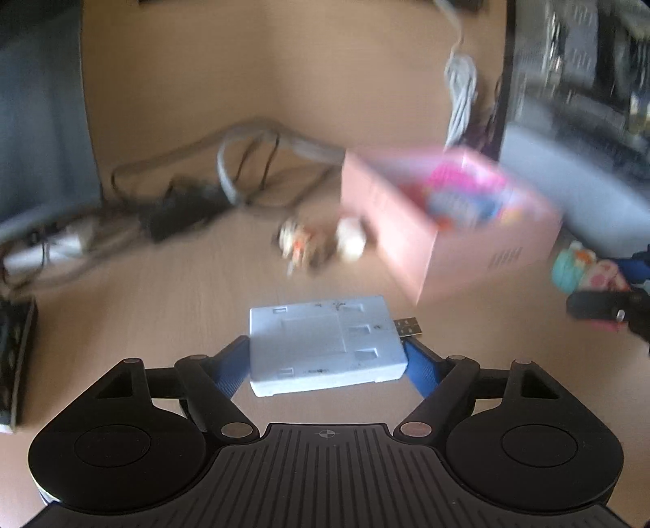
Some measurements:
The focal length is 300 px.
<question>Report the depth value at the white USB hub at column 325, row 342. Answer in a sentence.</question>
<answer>The z-distance from the camera to the white USB hub at column 325, row 342 is 13.7 centimeters.</answer>
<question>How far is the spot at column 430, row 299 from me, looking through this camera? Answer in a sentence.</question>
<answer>Looking through the camera, the spot at column 430, row 299 is about 25.9 centimeters away.</answer>
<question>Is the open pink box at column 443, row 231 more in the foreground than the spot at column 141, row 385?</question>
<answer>No.</answer>
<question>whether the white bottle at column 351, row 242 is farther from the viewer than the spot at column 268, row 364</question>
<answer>Yes.</answer>
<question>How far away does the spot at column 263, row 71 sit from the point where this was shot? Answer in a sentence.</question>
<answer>In camera coordinates, the spot at column 263, row 71 has a depth of 32.6 centimeters.</answer>
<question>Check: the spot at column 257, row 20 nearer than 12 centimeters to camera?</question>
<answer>No.</answer>
